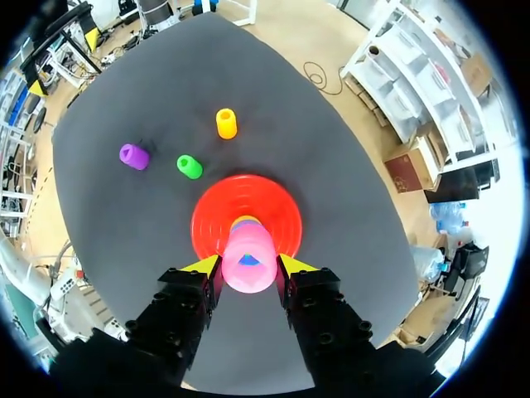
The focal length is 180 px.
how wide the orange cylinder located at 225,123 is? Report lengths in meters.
around 0.030 meters
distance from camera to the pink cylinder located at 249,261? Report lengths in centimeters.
around 11.3 centimeters
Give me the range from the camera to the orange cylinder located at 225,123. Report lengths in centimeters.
around 24.5 centimeters
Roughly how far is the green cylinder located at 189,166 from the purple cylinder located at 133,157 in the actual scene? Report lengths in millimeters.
around 104 millimeters
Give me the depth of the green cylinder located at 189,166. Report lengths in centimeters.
around 22.8 centimeters
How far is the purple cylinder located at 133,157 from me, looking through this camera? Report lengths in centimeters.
around 22.6 centimeters
